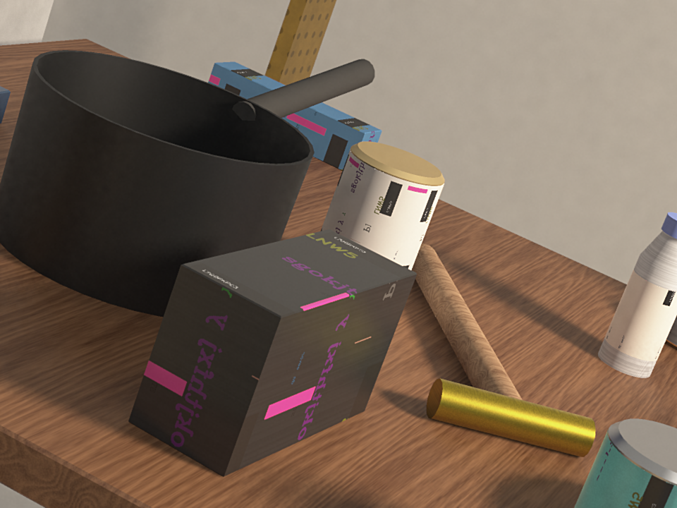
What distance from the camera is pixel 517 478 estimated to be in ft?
3.51

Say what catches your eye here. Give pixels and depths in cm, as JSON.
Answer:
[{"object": "pot", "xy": [144, 190], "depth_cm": 108.2}]

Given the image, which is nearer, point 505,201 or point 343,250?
point 343,250

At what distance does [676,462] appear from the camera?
86.4 centimetres

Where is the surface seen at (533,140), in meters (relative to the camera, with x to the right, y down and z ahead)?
(0.483, -0.282, 4.236)

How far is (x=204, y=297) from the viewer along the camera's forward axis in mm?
920

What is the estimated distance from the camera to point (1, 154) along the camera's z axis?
1319mm

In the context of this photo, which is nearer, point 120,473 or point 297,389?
point 120,473

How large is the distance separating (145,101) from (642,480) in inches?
21.67

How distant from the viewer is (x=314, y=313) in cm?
93.9

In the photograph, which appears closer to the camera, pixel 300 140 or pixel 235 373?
pixel 235 373

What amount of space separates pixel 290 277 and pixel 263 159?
0.29 m

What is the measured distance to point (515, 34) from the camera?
4213 mm

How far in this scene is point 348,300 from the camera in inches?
38.33

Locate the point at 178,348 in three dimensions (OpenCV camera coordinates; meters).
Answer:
(-0.087, 0.052, 0.931)

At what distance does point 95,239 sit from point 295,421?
20.1cm

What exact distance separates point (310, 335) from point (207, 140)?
35.5cm

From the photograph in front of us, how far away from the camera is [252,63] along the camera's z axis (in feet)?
14.75
